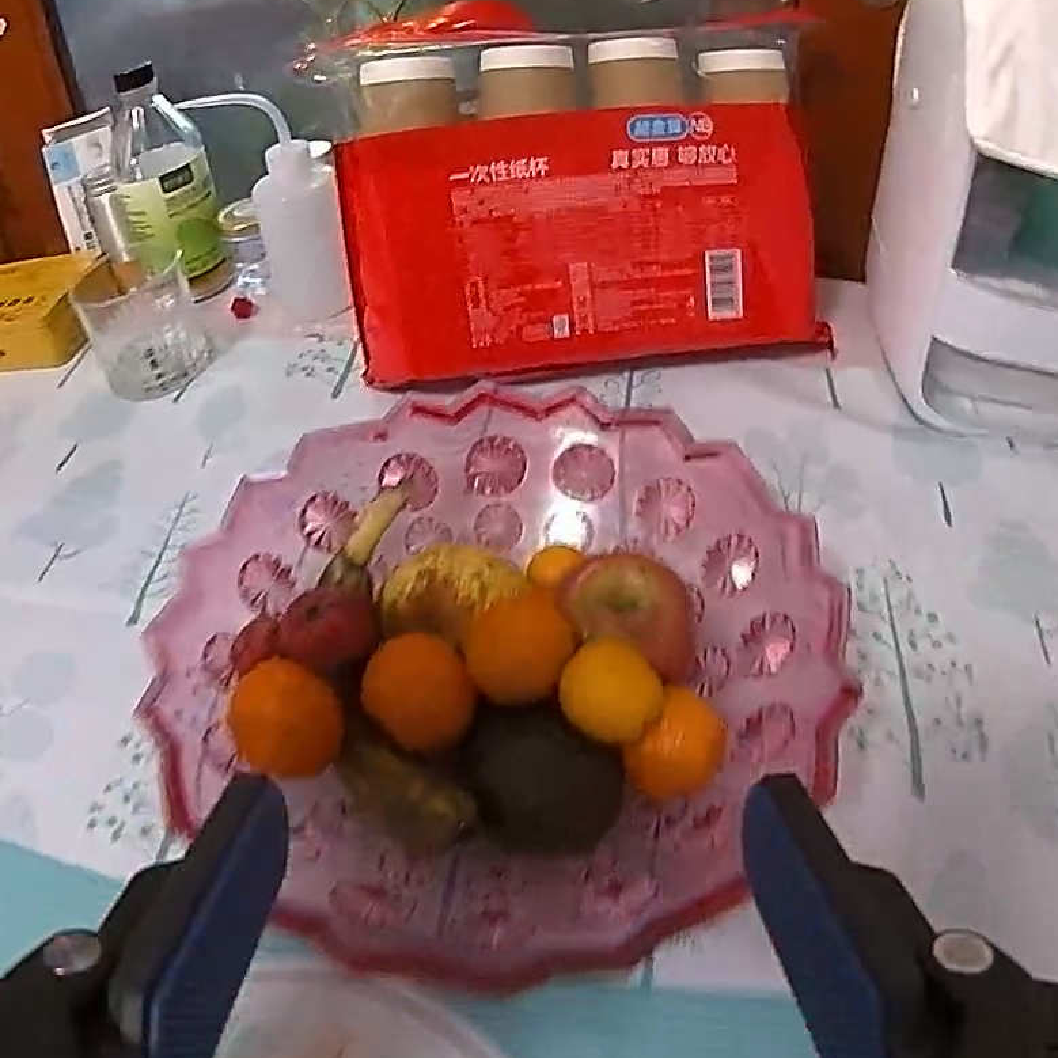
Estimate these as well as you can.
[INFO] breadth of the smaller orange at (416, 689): 4.4 centimeters
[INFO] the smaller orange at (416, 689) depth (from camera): 29.3 centimeters
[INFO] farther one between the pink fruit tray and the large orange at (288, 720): The pink fruit tray
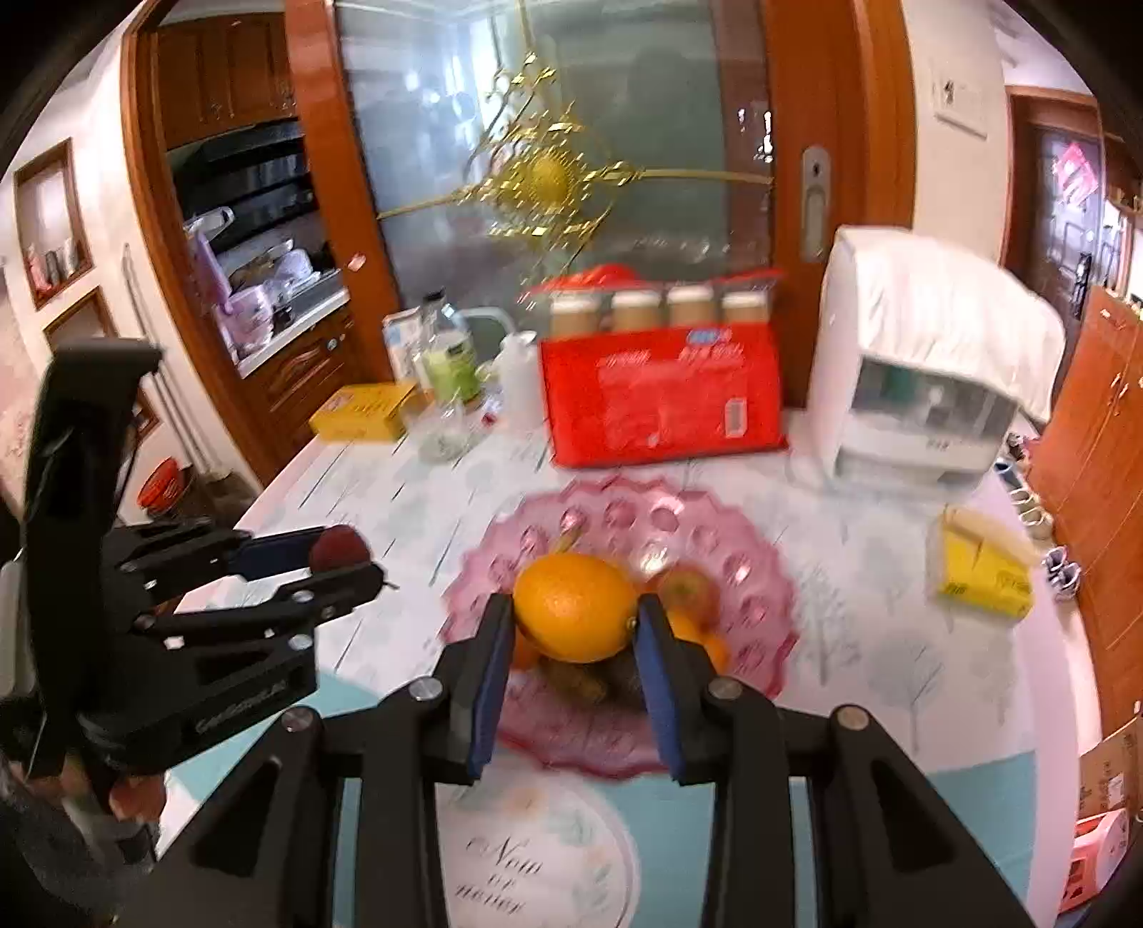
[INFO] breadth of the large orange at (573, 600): 3.3 centimeters
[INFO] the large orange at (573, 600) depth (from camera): 11.1 centimeters
